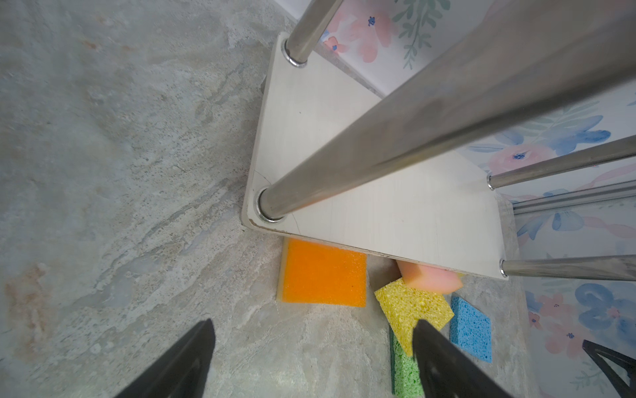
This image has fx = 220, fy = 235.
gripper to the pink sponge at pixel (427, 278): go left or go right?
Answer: right
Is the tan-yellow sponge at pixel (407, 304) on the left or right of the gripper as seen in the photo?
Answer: right
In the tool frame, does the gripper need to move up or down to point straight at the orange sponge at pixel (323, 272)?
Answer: down
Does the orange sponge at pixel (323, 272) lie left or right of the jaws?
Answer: right
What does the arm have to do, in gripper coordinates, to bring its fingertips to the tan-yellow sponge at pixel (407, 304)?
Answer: 0.129 m right, 0.157 m down, 0.147 m forward
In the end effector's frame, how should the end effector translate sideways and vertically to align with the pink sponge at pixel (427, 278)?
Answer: 0.160 m right, 0.134 m down
